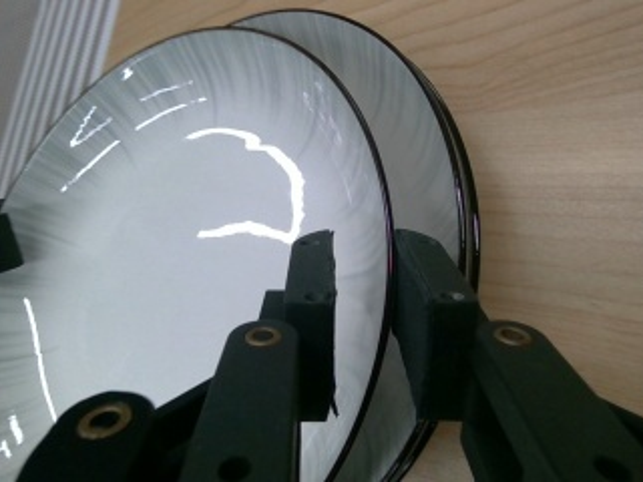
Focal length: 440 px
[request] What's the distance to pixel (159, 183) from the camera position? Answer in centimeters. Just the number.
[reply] 19.7
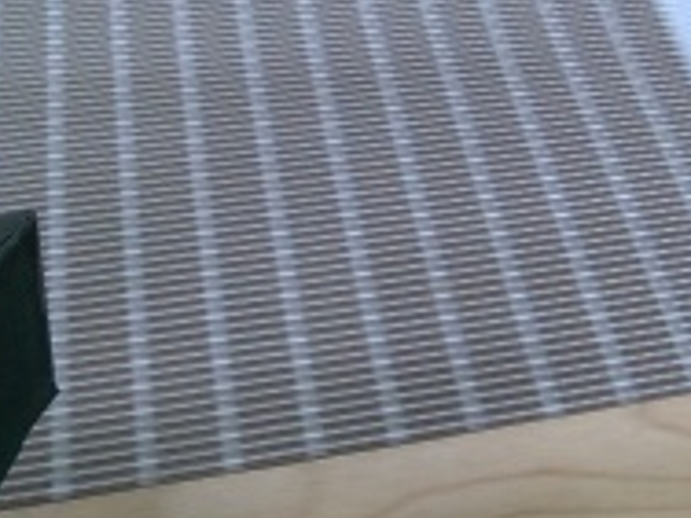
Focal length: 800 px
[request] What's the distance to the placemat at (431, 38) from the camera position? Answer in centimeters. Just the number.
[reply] 16.2
